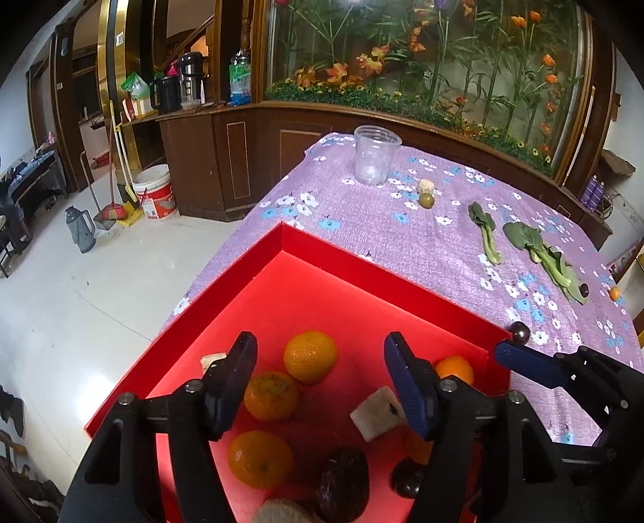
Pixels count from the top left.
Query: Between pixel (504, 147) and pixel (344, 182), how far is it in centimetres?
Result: 123.0
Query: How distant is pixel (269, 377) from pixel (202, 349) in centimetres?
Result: 6.3
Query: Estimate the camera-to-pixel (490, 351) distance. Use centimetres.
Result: 18.3
